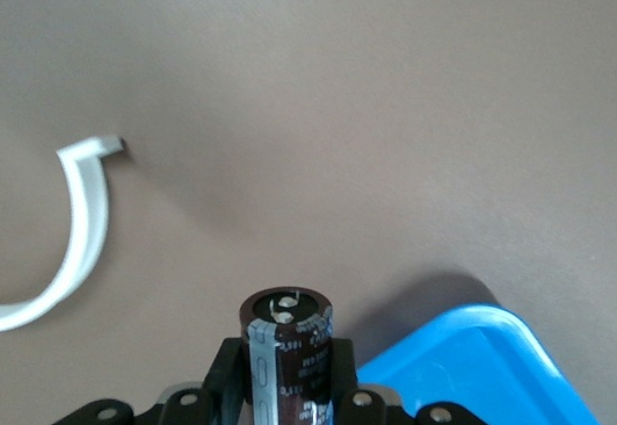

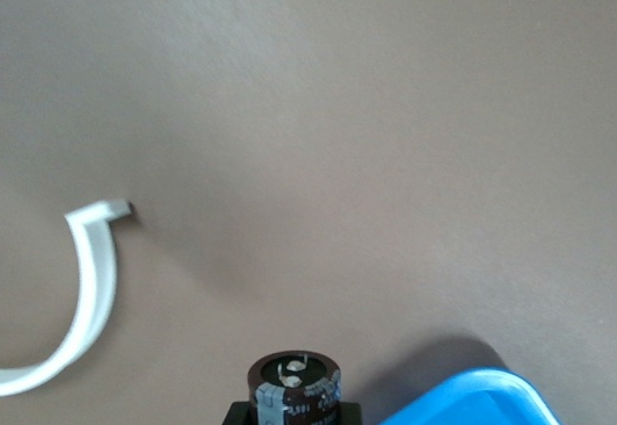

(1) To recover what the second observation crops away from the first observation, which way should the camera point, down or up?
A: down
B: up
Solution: A
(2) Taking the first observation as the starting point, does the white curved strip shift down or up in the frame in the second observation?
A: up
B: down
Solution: B
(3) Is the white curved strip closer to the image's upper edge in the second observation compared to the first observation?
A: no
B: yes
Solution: A
